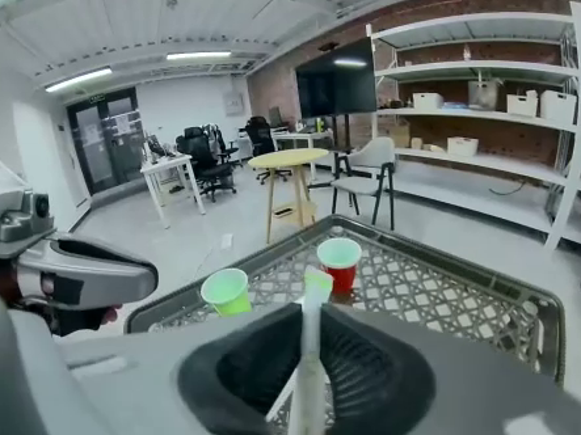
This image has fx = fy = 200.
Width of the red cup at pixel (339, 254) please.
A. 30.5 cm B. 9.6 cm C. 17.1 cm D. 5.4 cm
D.

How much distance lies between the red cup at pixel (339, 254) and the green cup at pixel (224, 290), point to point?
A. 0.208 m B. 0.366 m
A.

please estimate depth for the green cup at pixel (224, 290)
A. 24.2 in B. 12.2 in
B.

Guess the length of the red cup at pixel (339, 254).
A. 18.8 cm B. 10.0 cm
B.

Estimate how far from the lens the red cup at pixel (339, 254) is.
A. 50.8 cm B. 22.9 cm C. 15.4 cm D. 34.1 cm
D.

